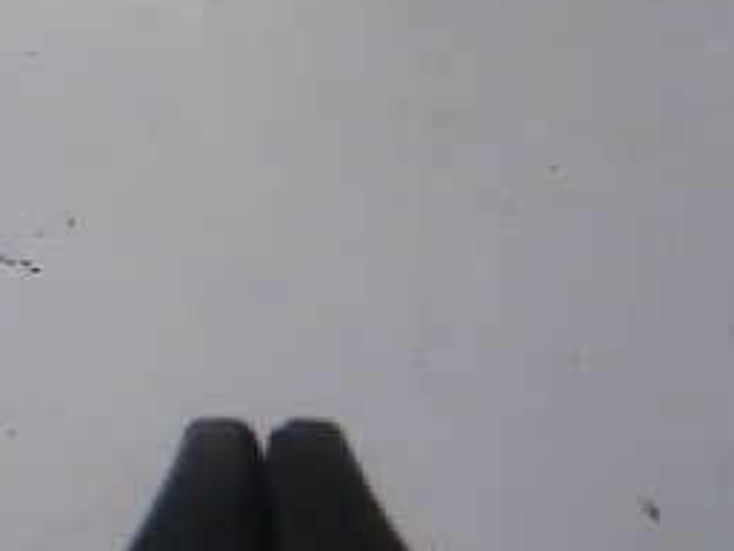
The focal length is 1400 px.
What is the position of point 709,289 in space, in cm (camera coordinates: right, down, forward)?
(6.9, 0.2, 29.4)

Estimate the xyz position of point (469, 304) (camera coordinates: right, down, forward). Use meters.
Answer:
(0.021, 0.006, 0.293)

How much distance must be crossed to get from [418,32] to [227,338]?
4.33 inches

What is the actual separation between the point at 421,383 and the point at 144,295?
0.063 metres

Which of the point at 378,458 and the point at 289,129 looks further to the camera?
the point at 289,129

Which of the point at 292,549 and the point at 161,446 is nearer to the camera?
the point at 292,549

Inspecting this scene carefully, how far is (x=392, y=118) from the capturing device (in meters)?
0.336

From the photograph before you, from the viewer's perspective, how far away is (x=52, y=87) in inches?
13.78

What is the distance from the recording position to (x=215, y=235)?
0.310 m

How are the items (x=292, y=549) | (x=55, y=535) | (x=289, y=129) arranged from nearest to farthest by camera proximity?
(x=292, y=549) → (x=55, y=535) → (x=289, y=129)

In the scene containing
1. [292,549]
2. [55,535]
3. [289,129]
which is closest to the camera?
[292,549]

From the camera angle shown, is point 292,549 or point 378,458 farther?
point 378,458

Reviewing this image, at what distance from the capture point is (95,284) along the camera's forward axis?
0.989 ft

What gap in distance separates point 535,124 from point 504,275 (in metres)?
0.050

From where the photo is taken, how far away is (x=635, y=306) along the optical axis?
0.956 ft

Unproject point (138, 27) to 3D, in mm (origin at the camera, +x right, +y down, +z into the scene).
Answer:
(-61, -66, 366)

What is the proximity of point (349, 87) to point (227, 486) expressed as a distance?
0.819 feet

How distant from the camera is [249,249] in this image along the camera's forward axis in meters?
0.307

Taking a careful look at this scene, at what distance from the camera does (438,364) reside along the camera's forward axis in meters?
0.283

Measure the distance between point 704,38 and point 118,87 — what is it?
0.145m

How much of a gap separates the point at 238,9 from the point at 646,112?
0.111 m

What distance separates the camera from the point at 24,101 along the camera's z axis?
0.347 metres

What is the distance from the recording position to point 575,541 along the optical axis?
10.03 inches
